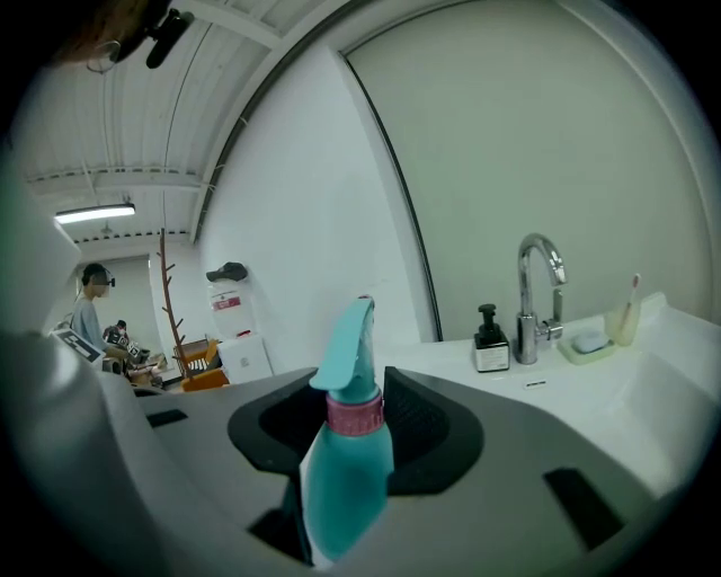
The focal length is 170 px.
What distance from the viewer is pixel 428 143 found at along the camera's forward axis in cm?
48.5

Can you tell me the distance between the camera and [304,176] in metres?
0.63

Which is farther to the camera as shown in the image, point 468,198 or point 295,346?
point 295,346

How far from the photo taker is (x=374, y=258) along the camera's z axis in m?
0.50

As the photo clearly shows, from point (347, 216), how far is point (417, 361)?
48.0cm

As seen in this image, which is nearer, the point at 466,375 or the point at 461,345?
the point at 466,375

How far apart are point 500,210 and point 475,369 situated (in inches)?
17.99

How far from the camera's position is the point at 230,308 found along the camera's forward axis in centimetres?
92.7

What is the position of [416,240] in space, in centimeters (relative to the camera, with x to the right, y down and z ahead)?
(19.0, -15.6, 56.2)

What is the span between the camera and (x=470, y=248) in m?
0.47

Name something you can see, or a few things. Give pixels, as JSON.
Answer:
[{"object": "bottle", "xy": [348, 452]}, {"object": "soap dish", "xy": [589, 342]}]

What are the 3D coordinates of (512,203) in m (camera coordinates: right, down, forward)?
(0.454, -0.248, 0.382)

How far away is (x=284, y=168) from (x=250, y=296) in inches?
32.37

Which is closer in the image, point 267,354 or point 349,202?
point 349,202

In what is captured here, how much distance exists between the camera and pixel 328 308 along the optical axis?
63.4cm

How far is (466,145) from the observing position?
41.8 centimetres

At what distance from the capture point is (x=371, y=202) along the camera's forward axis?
0.48m

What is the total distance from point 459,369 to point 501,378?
0.10 meters
